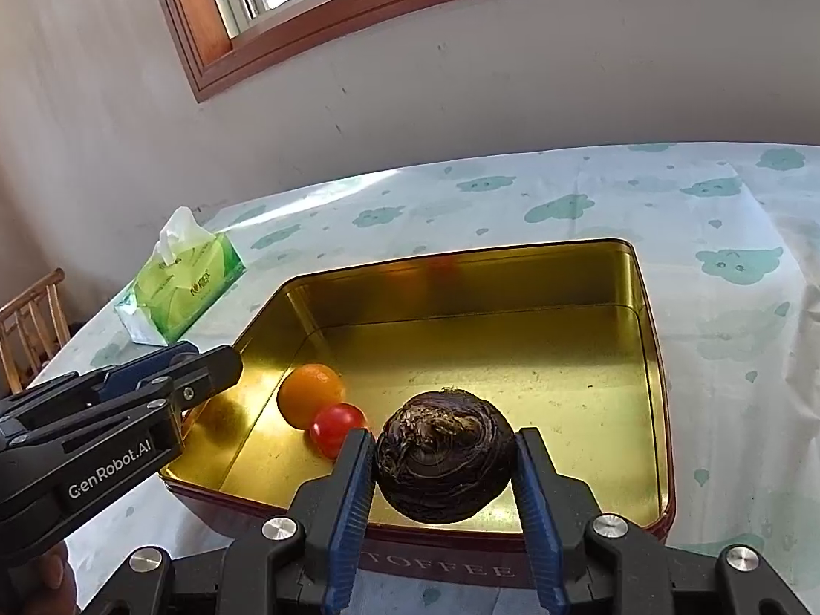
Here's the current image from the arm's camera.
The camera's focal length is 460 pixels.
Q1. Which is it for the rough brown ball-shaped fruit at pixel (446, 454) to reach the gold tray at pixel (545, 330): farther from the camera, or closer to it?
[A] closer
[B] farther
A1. B

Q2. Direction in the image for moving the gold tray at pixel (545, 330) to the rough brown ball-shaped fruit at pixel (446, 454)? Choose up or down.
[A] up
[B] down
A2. B

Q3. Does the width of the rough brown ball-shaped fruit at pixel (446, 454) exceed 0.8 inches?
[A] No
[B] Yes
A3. B

